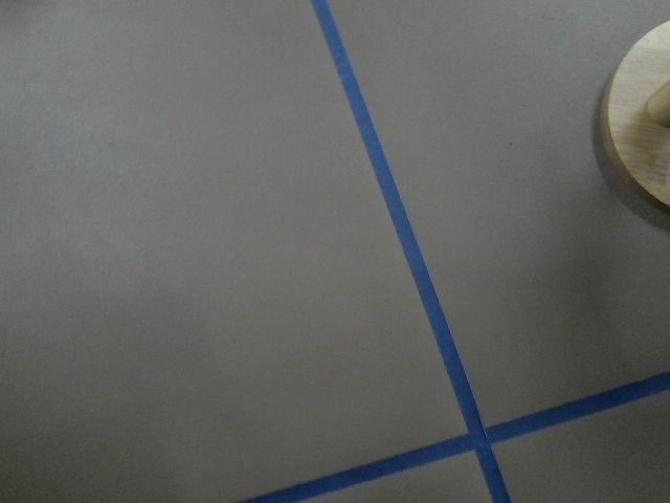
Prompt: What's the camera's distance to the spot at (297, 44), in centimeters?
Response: 33.1 cm

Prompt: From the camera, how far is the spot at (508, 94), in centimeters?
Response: 31.0 cm

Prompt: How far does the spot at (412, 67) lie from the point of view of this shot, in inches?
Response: 12.6 in

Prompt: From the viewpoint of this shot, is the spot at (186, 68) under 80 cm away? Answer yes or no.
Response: yes

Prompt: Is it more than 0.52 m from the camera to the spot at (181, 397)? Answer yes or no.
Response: no

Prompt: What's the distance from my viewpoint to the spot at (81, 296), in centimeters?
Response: 32.7 cm

